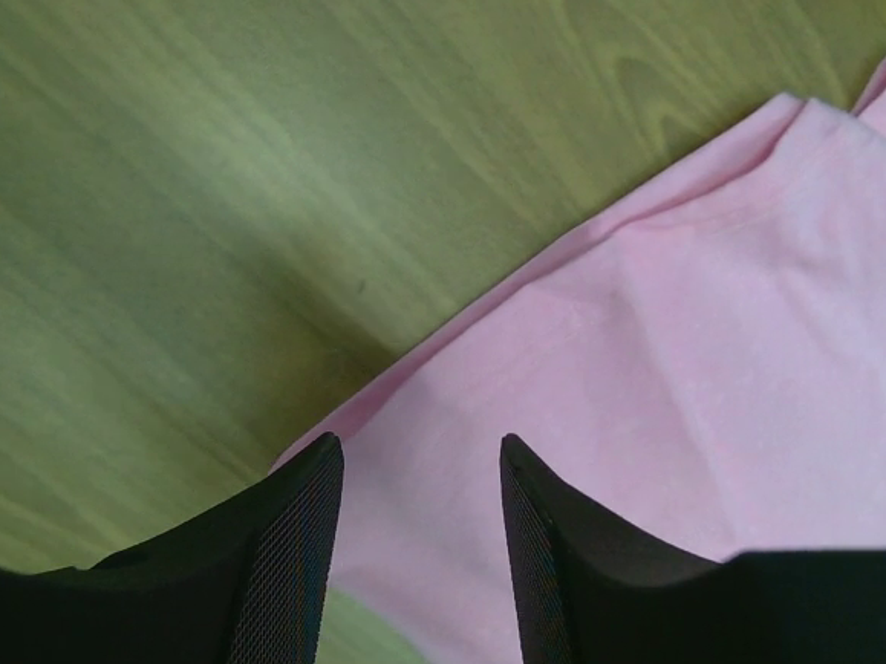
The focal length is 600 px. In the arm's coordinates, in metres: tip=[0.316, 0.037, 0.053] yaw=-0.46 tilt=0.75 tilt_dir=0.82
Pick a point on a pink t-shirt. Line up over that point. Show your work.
Pink t-shirt: pixel (709, 355)
Spot straight below the gripper: (389, 414)
Error right in the image ≈ 0.113 m
Error up in the image ≈ 0.016 m
Image right, in the arm's axes = (cos(yaw), sin(yaw)) = (cos(-0.46), sin(-0.46)) = (0.896, -0.444)
Image up, in the arm's axes = (-sin(yaw), cos(yaw)) = (0.444, 0.896)
Move = error right · image right + error up · image up = 0.113 · (0.896, -0.444) + 0.016 · (0.444, 0.896) = (0.108, -0.036) m
Target = tip + move = (0.316, 0.037) + (0.108, -0.036) = (0.424, 0.001) m
Distance to move = √(0.108² + (-0.036)²) = 0.114 m
Lined up already (within 0.02 m)? 0.114 ≥ 0.02, so no
